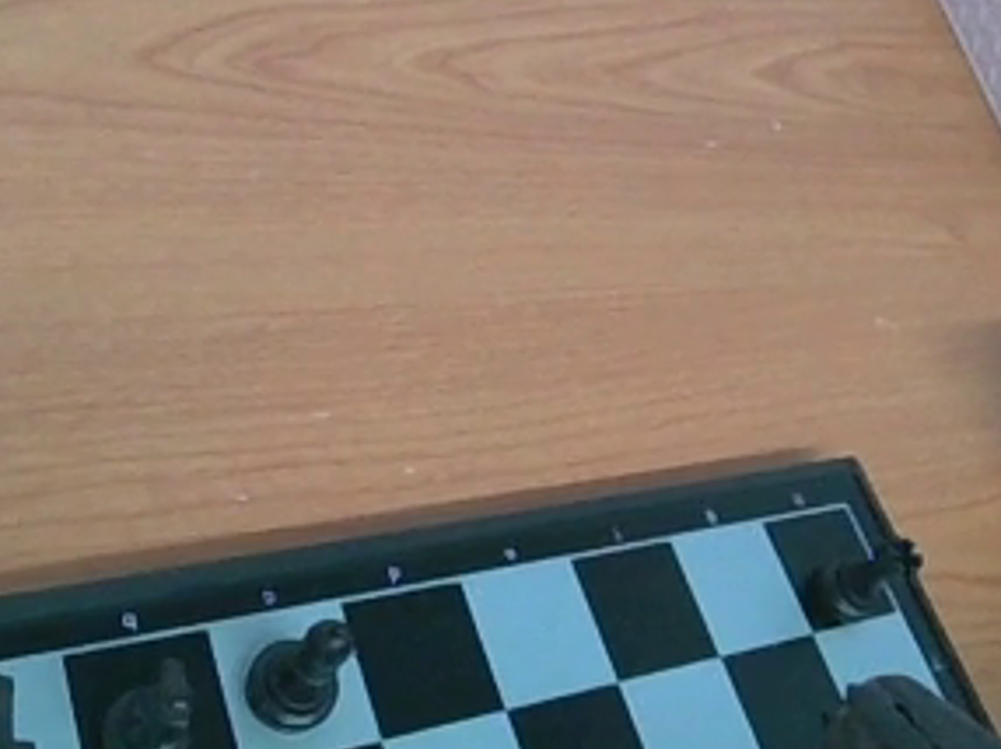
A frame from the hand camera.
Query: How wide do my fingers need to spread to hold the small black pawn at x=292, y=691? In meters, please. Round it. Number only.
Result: 0.02
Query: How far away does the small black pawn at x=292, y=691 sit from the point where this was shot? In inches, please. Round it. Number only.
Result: 11
